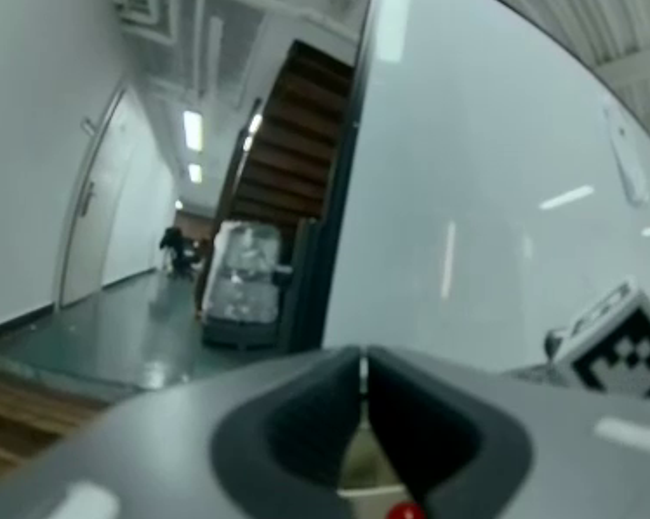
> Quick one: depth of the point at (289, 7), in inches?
47.1 in
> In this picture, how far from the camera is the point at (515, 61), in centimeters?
32.4 cm
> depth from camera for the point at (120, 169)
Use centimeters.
246.9 cm
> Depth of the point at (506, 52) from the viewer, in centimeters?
32.1 cm
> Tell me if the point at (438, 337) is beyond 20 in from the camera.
No
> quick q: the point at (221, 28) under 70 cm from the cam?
No
